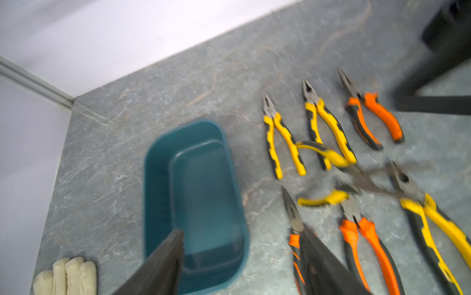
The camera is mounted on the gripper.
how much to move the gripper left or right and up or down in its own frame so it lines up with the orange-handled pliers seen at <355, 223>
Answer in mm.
right by 173 millimetres; down by 117 millimetres

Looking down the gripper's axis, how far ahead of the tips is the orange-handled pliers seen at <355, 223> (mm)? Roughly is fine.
105 millimetres

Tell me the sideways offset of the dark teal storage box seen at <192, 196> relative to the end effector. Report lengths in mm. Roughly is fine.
left by 91 millimetres

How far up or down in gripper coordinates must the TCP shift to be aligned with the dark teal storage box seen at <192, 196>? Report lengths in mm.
down by 145 millimetres

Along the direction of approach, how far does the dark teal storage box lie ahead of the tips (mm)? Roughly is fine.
190 millimetres

